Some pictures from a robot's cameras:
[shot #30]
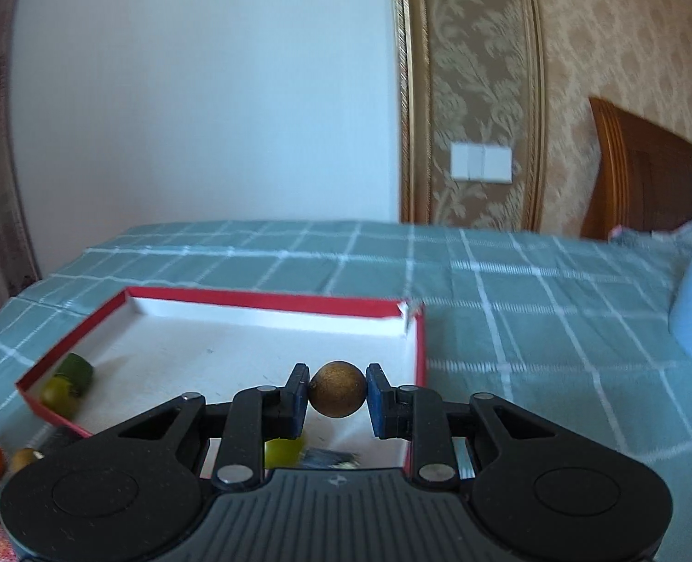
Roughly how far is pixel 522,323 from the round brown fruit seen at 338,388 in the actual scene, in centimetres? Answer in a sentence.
The distance separating pixel 522,323 and the round brown fruit seen at 338,388 is roughly 27.2 cm.
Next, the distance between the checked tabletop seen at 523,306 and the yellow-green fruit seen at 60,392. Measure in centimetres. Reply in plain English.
Straight-line distance, the checked tabletop seen at 523,306 to the yellow-green fruit seen at 60,392: 45.6 cm.
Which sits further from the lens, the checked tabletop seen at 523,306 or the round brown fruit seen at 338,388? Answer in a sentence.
Depth comparison of the round brown fruit seen at 338,388 and the checked tabletop seen at 523,306: the farther is the checked tabletop.
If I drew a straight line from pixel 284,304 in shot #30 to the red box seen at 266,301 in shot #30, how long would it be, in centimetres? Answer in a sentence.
The actual distance between pixel 284,304 in shot #30 and the red box seen at 266,301 in shot #30 is close to 1.8 cm.
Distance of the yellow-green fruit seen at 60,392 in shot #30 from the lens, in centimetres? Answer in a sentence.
From the lens, the yellow-green fruit seen at 60,392 in shot #30 is about 18.9 cm away.
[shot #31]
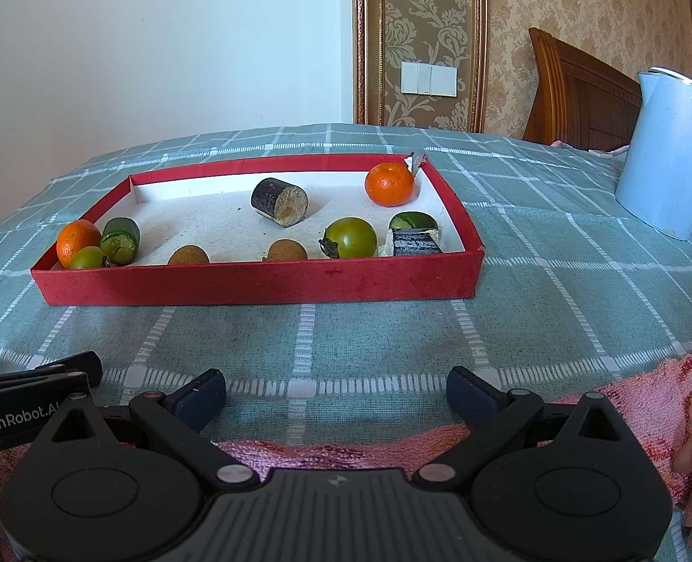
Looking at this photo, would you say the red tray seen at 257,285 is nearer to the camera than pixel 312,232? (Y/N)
Y
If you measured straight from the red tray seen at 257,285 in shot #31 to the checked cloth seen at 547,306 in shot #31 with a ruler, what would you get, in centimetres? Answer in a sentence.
The 3D distance between the red tray seen at 257,285 in shot #31 and the checked cloth seen at 547,306 in shot #31 comes to 18.4 cm.
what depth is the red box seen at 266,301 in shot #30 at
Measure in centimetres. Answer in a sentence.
The red box seen at 266,301 in shot #30 appears at a camera distance of 31.9 cm.
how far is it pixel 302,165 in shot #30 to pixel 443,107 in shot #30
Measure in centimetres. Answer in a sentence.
The real-world distance between pixel 302,165 in shot #30 and pixel 443,107 in shot #30 is approximately 38.0 cm.
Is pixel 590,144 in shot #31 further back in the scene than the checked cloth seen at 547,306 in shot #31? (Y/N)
Y
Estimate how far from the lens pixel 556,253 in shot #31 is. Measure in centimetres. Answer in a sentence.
Looking through the camera, pixel 556,253 in shot #31 is about 26.0 cm away.
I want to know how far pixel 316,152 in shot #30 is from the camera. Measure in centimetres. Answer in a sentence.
The distance from the camera to pixel 316,152 in shot #30 is 83.2 cm.
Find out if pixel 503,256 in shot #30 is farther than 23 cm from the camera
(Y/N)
Y
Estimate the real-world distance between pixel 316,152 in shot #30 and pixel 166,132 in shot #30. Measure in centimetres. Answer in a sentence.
The real-world distance between pixel 316,152 in shot #30 and pixel 166,132 in shot #30 is approximately 41.2 cm.
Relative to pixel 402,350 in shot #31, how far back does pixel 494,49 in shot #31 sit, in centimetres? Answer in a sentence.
How much farther pixel 494,49 in shot #31 is than pixel 402,350 in shot #31 from the camera: 66.2 cm.
